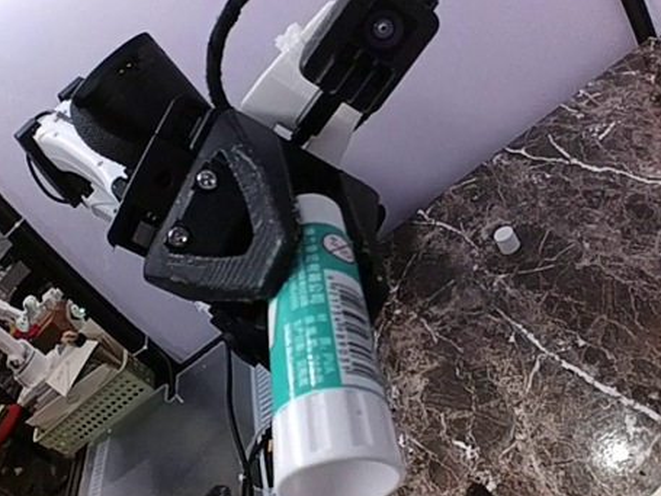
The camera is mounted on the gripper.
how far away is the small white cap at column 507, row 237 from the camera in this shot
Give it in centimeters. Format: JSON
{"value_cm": 52.6}
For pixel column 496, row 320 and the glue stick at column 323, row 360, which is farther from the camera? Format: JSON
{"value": "pixel column 496, row 320"}
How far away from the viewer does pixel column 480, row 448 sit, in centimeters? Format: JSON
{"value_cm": 38.1}
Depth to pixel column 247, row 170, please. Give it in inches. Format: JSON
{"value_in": 5.5}
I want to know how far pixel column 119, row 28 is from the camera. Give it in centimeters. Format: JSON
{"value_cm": 57.7}
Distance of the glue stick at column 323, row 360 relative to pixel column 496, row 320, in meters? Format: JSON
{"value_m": 0.423}
